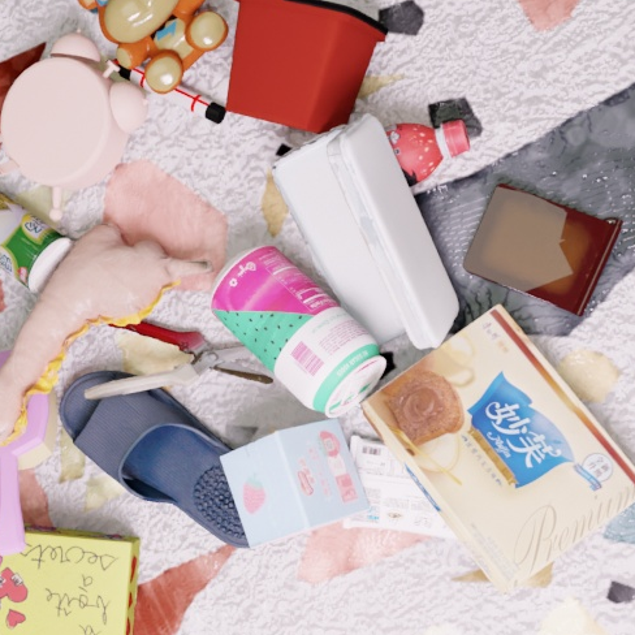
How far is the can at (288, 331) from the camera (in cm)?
111.4
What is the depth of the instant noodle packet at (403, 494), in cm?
110.4
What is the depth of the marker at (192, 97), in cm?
122.3
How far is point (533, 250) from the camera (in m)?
1.07
